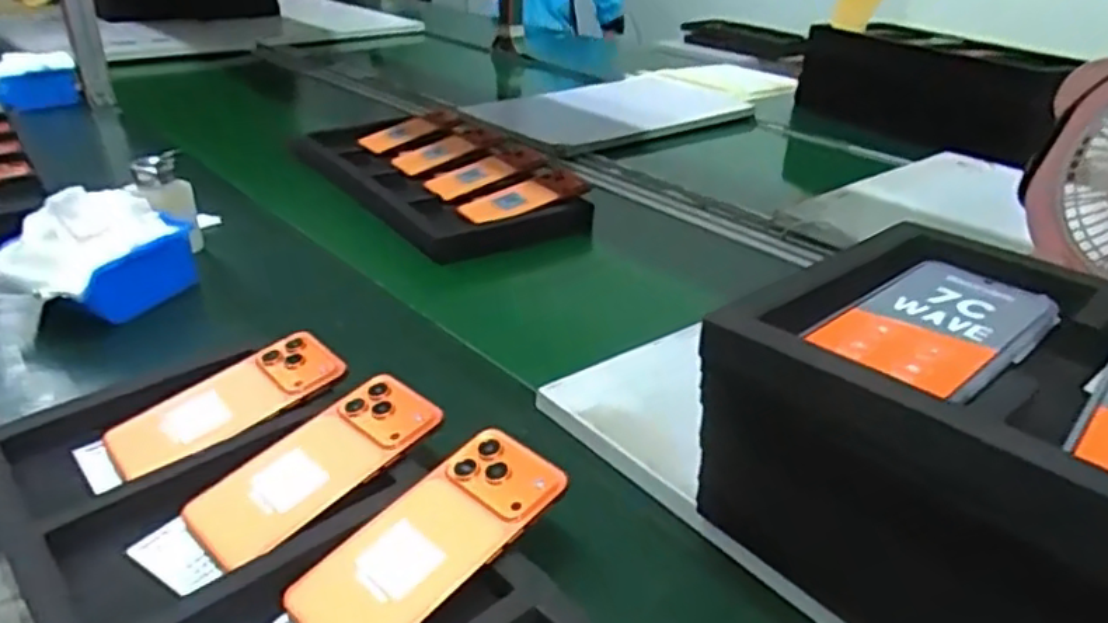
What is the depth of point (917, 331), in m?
0.417
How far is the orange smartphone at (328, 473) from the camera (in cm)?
52.6
